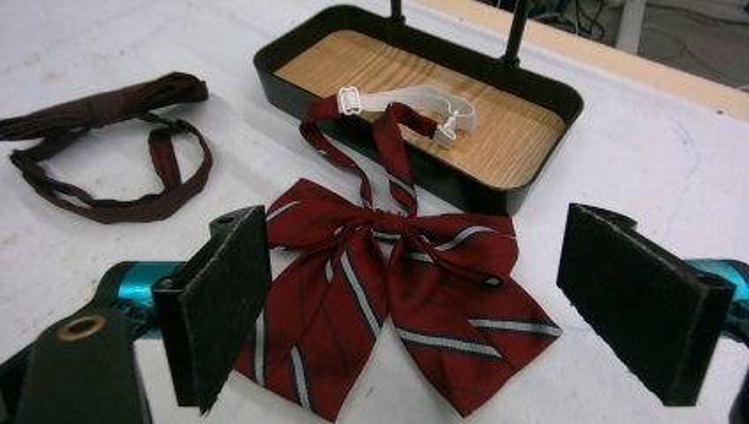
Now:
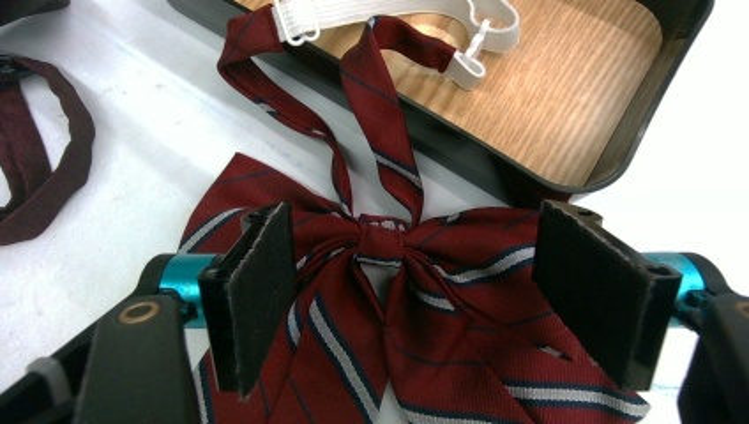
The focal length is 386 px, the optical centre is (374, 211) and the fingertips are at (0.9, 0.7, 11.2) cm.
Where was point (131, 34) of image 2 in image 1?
[242, 115]
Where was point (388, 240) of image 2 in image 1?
[393, 221]
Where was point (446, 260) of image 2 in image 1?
[429, 235]
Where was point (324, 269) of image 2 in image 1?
[352, 236]
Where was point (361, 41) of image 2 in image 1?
[385, 113]
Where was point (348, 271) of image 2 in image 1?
[367, 239]
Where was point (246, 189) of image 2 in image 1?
[305, 196]
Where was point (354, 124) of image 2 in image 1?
[376, 167]
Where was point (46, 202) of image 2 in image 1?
[177, 199]
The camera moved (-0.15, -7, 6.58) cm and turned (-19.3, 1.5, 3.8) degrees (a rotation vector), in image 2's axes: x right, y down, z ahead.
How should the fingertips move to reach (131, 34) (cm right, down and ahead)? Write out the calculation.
Match in image 1: (242, 115)
Lens distortion: small
With the camera's turn undone = (242, 115) rotated by (19.3, -1.5, -3.8) degrees = (197, -32)
Shift in x = 197 - 131 = 66 px
Pixels from centre = 197 - 374 = -177 px
Depth = (focal length × move right - pixels from centre × move ahead) / shift = (386 × (-0.15) - (-177) × 6.58) / 66 = (-57.9 - (-1164.66)) / 66 = 1106.76 / 66 = 16.8 cm
Right of the camera ≈ -10.7 cm
Down from the camera ≈ -7.8 cm
Offset = (right, down, depth) - fingertips = (-10.7, -7.8, 16.8) - (0.9, 0.7, 11.2) = (-11.6, -8.5, 5.6) cm
If I closed now, would that point be between the fingertips? no
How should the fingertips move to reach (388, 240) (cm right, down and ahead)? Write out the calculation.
Match in image 1: (393, 221)
Lens distortion: small
With the camera's turn undone = (393, 221) rotated by (19.3, -1.5, -3.8) degrees = (380, 86)
Shift in y = 86 - 240 = -154 px
Pixels from centre = 86 - 211 = -125 px
Depth = (focal length × move down - pixels from centre × move ahead) / shift = (386 × (-7) - (-125) × 6.58) / (-154) = (-2702 - (-822.5)) / (-154) = -1879.5 / (-154) = 12.2 cm
Right of the camera = (x - centre x) × depth / focal length = (388 - 374) × 12.2 / 386 = 0.4 cm
Down from the camera = (y - centre y) × depth / focal length = (240 - 211) × 12.2 / 386 = 0.9 cm
Offset = (right, down, depth) - fingertips = (0.4, 0.9, 12.2) - (0.9, 0.7, 11.2) = (-0.5, 0.2, 1.0) cm
If I closed now, would that point be between the fingertips? maybe
